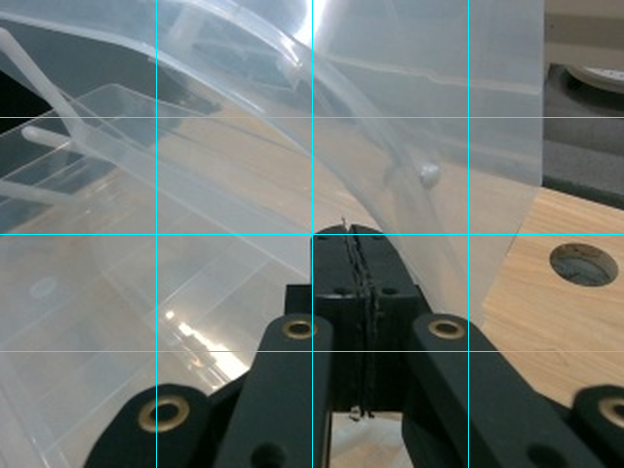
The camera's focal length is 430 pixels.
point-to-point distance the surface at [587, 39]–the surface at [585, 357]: 117.5 cm
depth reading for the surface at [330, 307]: 8.2 cm
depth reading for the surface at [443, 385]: 6.1 cm
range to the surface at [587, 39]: 113.1 cm
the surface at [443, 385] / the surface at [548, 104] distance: 189.7 cm
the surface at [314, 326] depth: 7.4 cm
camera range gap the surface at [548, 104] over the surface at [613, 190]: 38.5 cm
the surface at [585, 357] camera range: 29.1 cm
